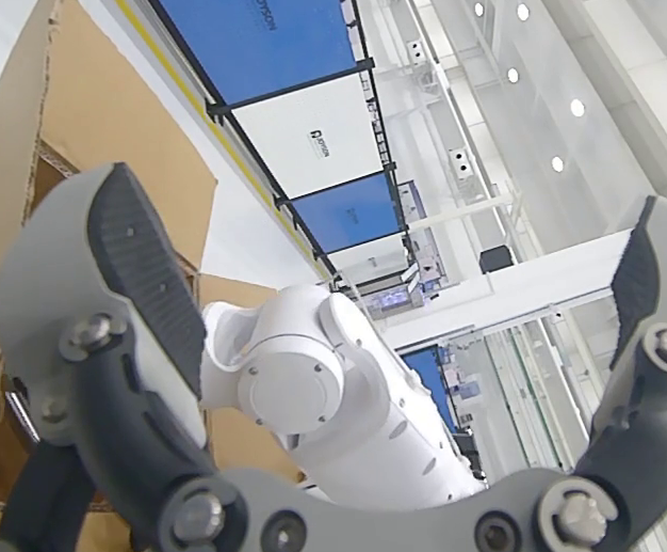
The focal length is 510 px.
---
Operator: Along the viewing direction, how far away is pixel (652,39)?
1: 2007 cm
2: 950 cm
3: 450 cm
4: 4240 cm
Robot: 3
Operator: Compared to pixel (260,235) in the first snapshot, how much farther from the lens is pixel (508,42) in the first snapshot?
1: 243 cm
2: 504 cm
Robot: 1
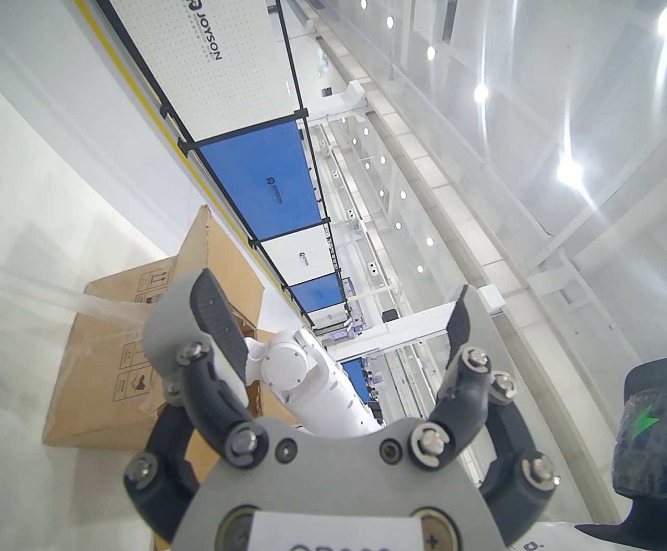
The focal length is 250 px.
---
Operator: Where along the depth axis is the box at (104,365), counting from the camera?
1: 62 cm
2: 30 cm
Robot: 2
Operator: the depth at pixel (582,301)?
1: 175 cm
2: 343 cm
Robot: 2
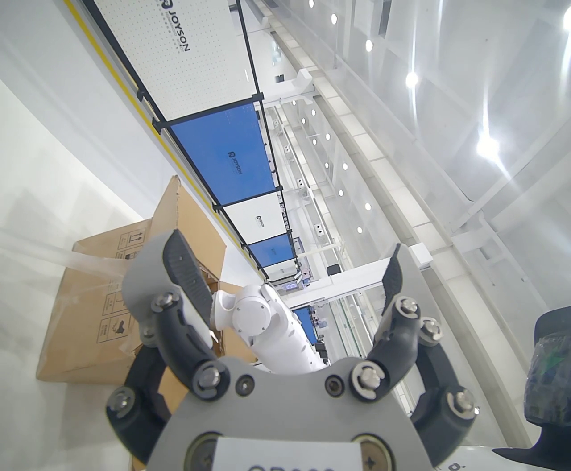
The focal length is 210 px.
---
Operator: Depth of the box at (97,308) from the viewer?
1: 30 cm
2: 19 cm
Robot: 1
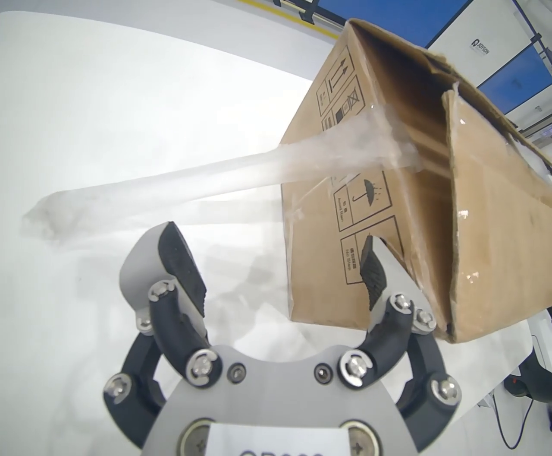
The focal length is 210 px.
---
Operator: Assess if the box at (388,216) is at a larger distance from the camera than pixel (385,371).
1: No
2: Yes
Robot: 2
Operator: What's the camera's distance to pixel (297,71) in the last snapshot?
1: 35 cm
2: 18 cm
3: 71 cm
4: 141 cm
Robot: 4
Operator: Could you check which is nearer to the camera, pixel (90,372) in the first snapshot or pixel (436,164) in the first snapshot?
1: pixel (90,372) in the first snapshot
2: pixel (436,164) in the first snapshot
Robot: 1
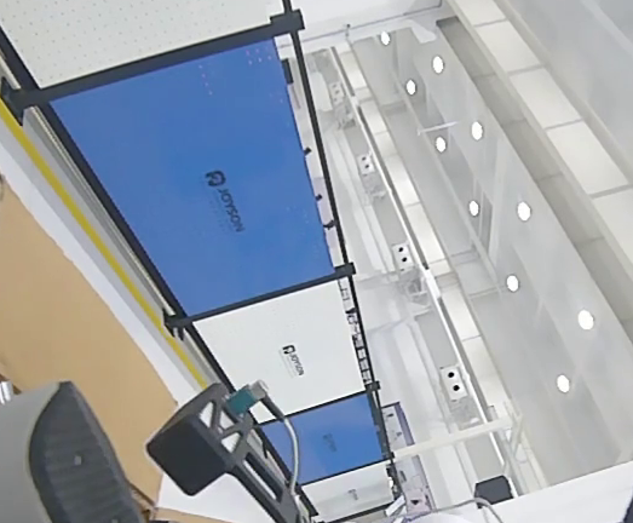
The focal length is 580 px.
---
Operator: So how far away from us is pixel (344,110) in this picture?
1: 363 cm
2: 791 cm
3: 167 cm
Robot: 2
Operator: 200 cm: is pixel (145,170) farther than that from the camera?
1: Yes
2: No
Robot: 1
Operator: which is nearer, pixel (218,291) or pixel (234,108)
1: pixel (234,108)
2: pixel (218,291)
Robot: 1
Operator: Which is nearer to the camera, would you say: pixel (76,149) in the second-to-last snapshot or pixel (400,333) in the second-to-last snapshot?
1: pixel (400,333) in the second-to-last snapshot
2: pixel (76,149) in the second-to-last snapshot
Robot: 1
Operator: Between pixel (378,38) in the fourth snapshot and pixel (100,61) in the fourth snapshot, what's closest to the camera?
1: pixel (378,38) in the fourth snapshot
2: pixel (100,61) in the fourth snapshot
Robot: 1
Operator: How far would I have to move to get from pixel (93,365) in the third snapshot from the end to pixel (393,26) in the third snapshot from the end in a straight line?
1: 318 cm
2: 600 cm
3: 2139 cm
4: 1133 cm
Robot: 2
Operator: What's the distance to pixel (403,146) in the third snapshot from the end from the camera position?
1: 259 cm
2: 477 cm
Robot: 2
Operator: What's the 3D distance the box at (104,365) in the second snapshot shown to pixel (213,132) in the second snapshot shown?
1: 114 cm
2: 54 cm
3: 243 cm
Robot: 3
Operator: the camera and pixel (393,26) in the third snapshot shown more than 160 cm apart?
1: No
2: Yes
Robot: 2
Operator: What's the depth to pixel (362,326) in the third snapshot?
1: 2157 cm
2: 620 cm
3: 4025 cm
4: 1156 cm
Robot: 2
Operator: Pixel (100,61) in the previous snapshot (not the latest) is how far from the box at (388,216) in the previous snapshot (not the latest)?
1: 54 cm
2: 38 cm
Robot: 2
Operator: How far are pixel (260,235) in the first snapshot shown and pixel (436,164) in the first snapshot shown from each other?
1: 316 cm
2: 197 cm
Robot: 1
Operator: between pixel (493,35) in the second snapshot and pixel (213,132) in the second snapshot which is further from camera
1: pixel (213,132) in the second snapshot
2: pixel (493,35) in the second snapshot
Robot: 2
